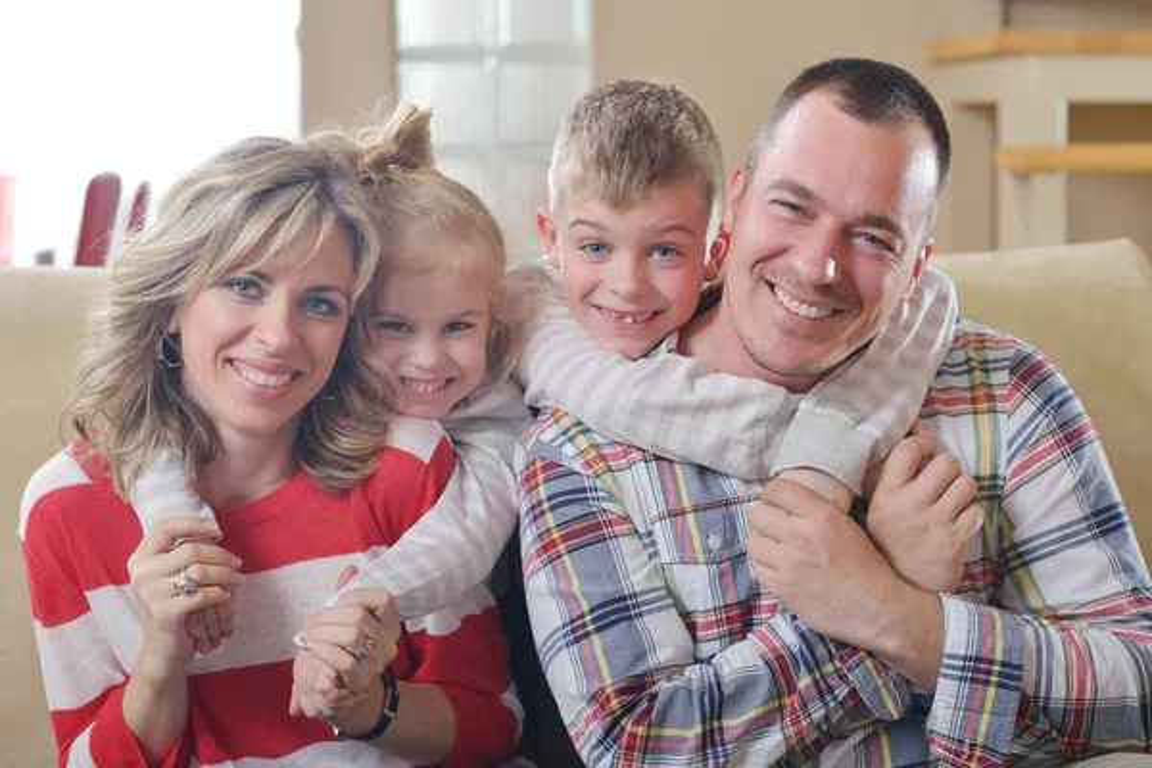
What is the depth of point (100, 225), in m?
2.902
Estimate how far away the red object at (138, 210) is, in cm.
161.6
